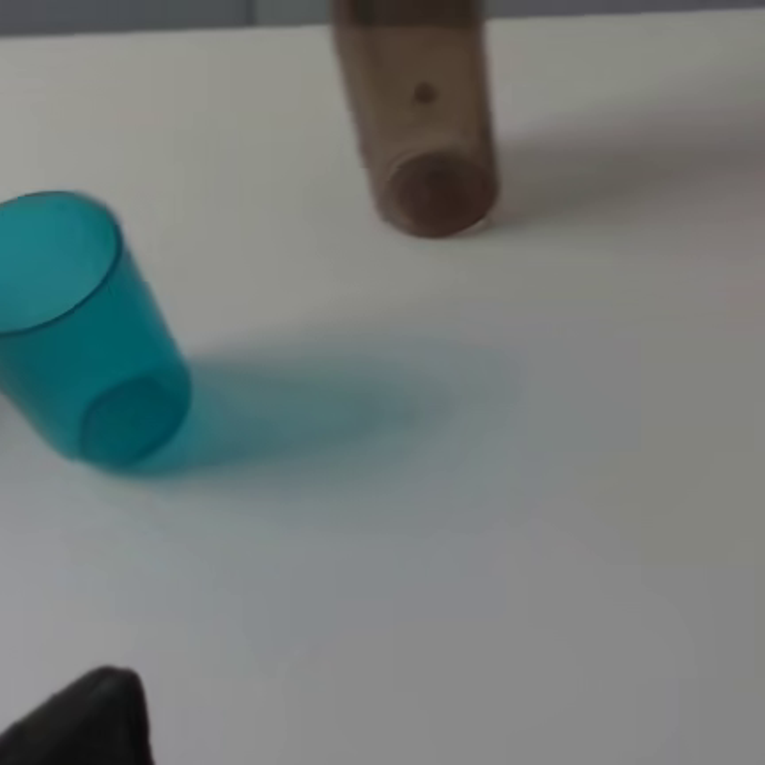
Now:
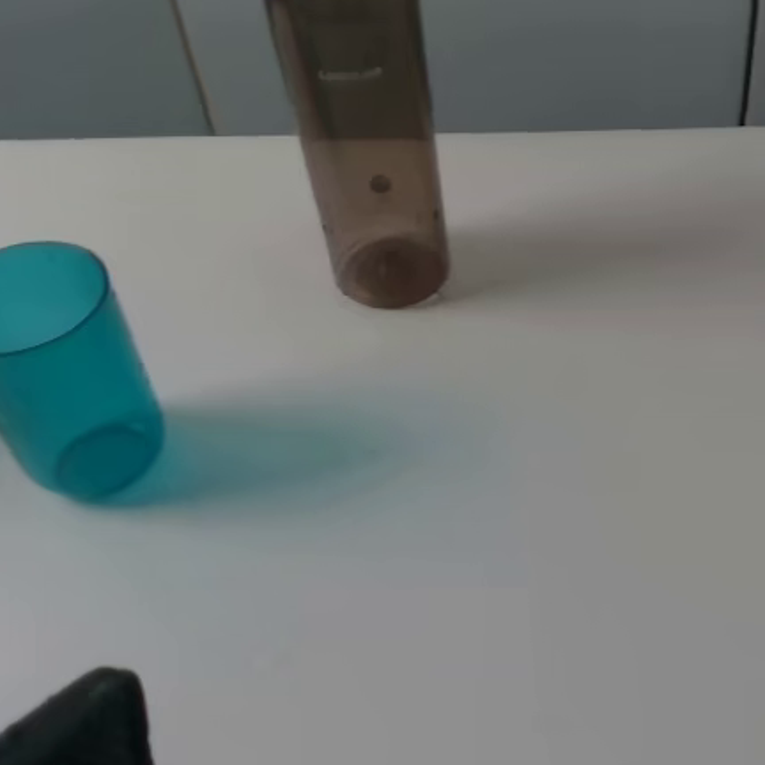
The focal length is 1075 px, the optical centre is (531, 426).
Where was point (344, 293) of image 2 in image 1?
[384, 218]
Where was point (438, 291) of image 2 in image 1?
[487, 215]
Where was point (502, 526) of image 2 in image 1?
[559, 501]
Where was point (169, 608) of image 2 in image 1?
[201, 592]
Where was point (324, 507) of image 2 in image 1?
[366, 476]
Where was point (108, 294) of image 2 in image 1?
[122, 255]
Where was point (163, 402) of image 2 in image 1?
[189, 357]
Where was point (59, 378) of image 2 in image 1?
[68, 348]
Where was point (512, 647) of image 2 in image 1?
[571, 644]
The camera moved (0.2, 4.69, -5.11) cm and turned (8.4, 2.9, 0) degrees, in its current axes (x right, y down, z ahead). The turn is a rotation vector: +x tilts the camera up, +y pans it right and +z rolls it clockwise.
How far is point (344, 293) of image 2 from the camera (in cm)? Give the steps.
Match in image 1: (384, 218)
Lens distortion: small
With the camera's turn undone = (384, 218) rotated by (-8.4, -2.9, 0) degrees = (331, 377)
Parallax in y = 377 − 293 = 84 px
Pixels from centre = 377 − 426 = -49 px
Depth = (focal length × move down − pixels from centre × move ahead) ÷ parallax = (1075 × 4.69 − (-49) × (-5.11)) ÷ 84 = (5041.75 − 250.39) ÷ 84 = 4791.36 ÷ 84 = 57.0 cm
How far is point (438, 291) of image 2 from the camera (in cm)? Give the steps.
Match in image 1: (487, 215)
Lens distortion: small
With the camera's turn undone = (487, 215) rotated by (-8.4, -2.9, 0) degrees = (434, 375)
Parallax in y = 375 − 291 = 84 px
Pixels from centre = 375 − 426 = -51 px
Depth = (focal length × move down − pixels from centre × move ahead) ÷ parallax = (1075 × 4.69 − (-51) × (-5.11)) ÷ 84 = (5041.75 − 260.61) ÷ 84 = 4781.14 ÷ 84 = 56.9 cm
